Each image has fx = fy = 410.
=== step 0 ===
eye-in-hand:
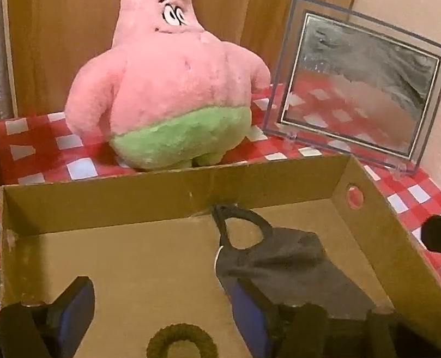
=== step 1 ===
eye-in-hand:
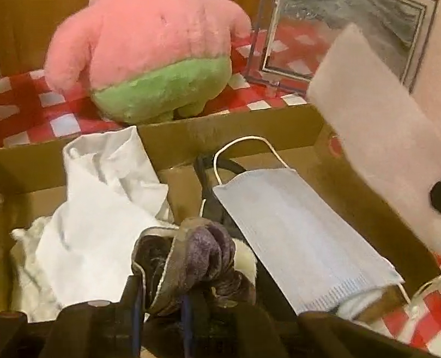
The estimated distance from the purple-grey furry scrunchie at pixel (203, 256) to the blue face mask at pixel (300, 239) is 7 in.
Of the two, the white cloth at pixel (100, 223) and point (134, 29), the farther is point (134, 29).
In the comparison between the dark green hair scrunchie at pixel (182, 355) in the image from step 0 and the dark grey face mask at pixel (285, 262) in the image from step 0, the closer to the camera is the dark green hair scrunchie.
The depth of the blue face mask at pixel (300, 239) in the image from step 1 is 12 in.
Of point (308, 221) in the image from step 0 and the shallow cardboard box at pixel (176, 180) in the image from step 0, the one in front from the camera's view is the shallow cardboard box at pixel (176, 180) in the image from step 0.
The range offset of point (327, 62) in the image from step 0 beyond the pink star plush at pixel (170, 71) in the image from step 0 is 4 in.
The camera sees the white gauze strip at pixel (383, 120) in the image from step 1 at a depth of 8 in.
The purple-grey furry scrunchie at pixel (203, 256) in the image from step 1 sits 6 in from the camera.
